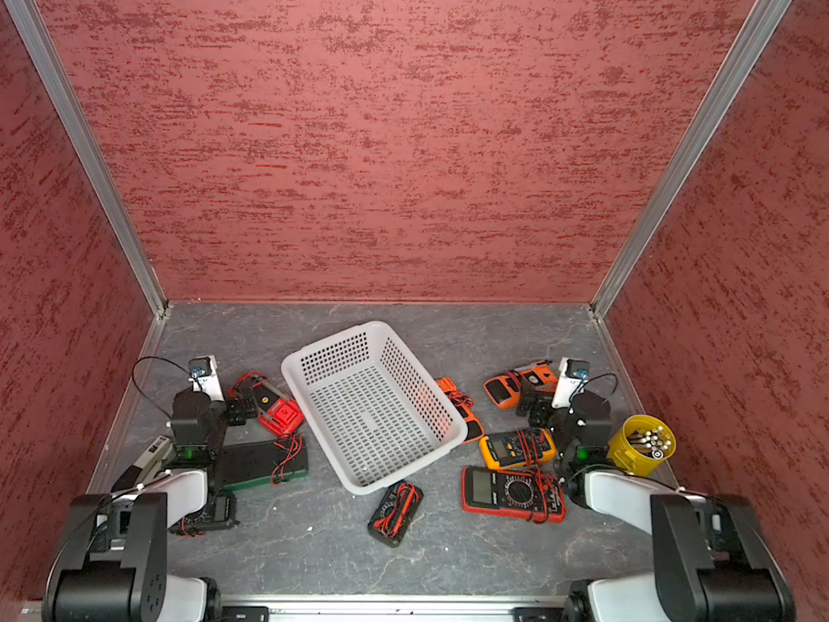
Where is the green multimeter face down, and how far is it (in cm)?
(244, 464), 91.5 cm
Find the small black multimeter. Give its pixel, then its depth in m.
(224, 511), 0.844 m
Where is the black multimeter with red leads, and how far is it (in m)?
(388, 524), 0.822 m
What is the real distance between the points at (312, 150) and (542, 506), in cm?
81.9
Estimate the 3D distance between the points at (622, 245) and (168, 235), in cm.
109.8
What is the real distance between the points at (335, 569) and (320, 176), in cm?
77.7
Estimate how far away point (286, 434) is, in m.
0.951
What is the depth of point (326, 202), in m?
1.033
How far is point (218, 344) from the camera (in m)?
1.147
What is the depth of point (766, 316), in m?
0.767
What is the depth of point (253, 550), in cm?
83.8
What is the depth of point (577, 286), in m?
1.230
